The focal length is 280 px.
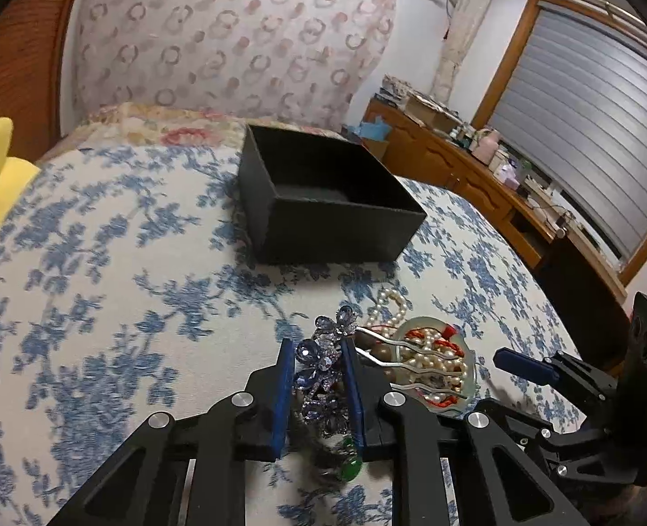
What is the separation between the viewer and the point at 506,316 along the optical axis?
259mm

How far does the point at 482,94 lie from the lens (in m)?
1.514

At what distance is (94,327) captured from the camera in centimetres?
11.2

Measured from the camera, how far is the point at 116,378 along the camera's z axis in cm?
10.2

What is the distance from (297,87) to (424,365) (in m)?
2.152

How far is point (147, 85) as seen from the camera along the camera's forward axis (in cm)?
132.3

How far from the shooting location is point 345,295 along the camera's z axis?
197 mm

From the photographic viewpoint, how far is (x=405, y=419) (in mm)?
64

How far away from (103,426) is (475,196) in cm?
159.8

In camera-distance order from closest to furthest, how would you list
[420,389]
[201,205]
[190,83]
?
[420,389] < [201,205] < [190,83]

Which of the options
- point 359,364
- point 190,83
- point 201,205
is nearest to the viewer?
point 359,364

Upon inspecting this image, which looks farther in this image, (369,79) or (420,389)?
(369,79)

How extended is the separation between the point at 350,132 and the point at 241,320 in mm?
1983

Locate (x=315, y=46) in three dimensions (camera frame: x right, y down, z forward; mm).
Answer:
(-46, -1587, 1558)

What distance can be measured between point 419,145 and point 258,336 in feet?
5.976

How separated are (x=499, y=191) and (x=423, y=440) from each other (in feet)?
4.877

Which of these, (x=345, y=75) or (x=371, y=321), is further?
(x=345, y=75)

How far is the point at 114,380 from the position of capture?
10.0 cm

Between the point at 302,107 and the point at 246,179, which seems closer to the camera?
the point at 246,179

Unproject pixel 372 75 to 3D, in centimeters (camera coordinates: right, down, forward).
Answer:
(40.8, -155.7, 187.9)

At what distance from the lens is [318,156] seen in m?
0.272

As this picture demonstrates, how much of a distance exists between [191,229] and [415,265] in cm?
20.2

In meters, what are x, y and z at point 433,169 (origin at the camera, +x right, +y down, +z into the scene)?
(0.677, -0.585, 1.545)
